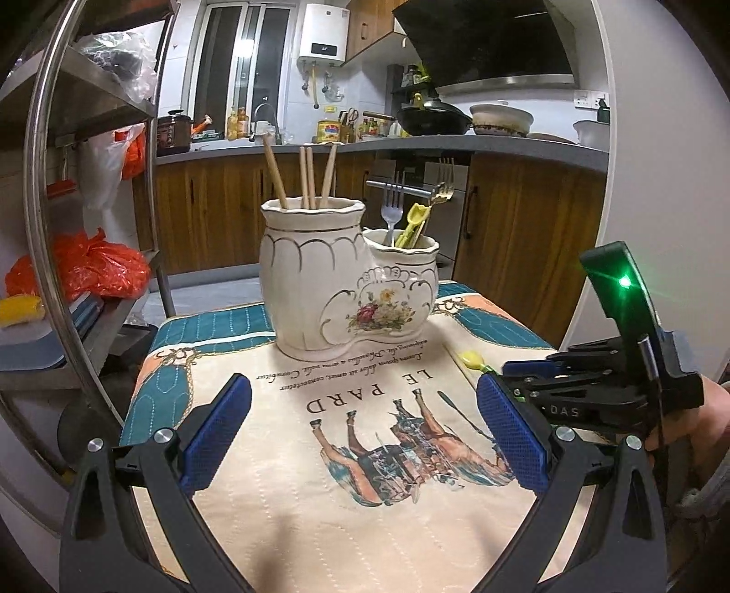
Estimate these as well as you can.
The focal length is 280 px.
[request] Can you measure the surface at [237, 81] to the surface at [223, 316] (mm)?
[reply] 2254
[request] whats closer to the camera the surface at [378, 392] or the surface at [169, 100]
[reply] surface at [378, 392]
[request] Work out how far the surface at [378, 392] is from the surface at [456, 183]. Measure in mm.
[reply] 706
